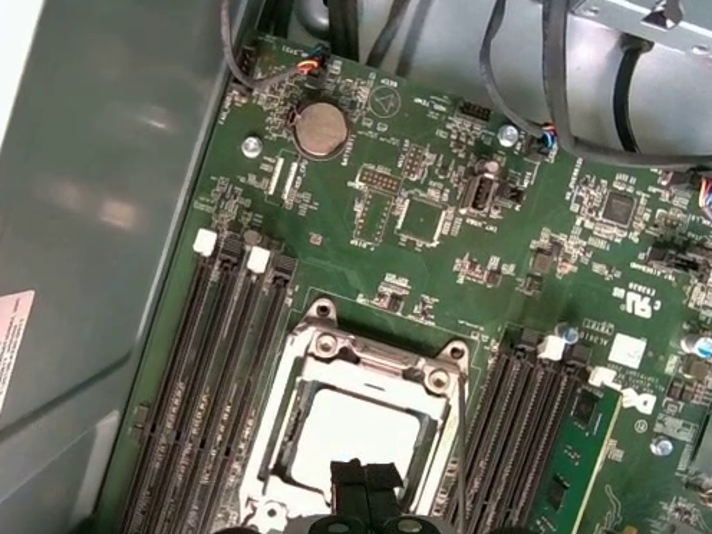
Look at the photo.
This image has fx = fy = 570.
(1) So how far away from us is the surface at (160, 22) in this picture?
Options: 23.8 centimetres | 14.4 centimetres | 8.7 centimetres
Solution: 14.4 centimetres
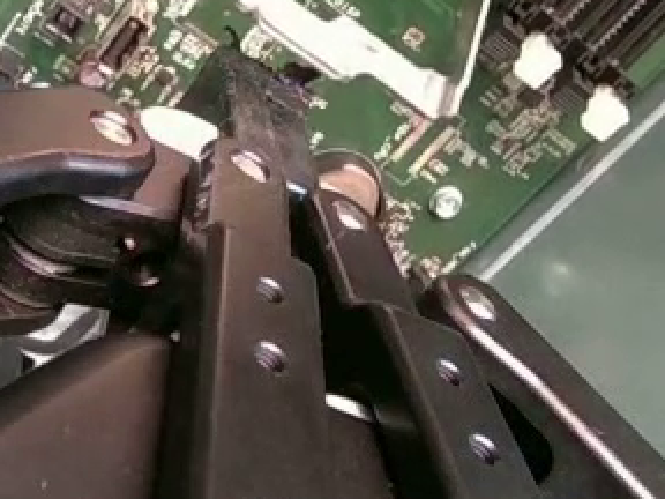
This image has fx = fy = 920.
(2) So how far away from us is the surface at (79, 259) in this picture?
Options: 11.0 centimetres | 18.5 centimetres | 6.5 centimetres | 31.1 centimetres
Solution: 11.0 centimetres
